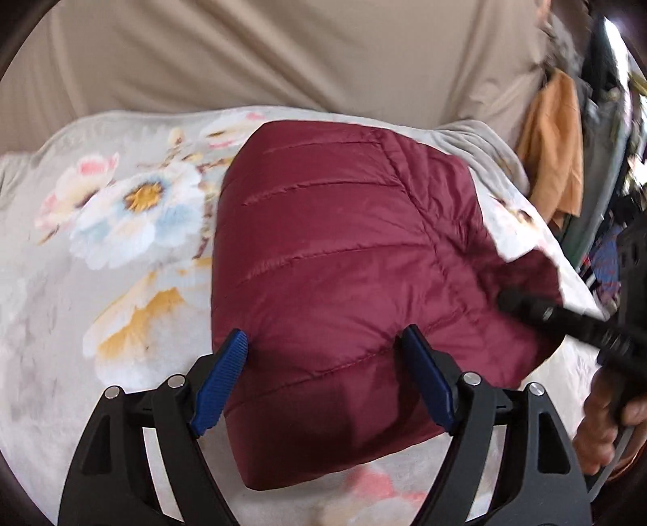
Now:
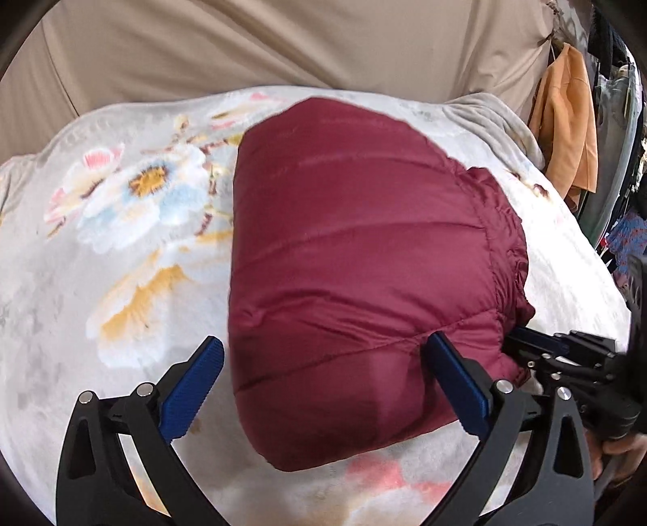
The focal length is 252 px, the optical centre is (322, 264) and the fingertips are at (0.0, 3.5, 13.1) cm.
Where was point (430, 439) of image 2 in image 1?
[418, 453]
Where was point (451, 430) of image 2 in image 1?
[437, 444]
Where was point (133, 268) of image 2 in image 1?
[130, 287]
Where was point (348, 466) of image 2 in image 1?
[345, 479]
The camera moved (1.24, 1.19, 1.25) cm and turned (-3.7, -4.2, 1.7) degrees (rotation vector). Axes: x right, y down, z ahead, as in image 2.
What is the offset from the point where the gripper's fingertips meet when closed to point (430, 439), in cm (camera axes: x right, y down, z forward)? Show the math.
Same point in image 1: (418, 453)
Lens distortion: too large to triangulate
Depth: about 12.5 cm
Right of the camera: about 7.2 cm
Down from the camera: about 11.6 cm
Offset = (right, down, depth) - fingertips = (7.2, 11.6, 12.5) - (0.0, 3.5, 13.1) = (7.2, 8.1, -0.6) cm
Between the fingers? no
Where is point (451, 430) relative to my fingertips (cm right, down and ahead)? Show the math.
Same point in image 1: (437, 444)
Lens distortion: too large to triangulate
Depth: about 12.8 cm
Right of the camera: about 8.9 cm
Down from the camera: about 11.4 cm
Offset = (right, down, depth) - fingertips = (8.9, 11.4, 12.8) - (0.0, 3.5, 13.1) = (8.9, 7.9, -0.3) cm
Between the fingers? no
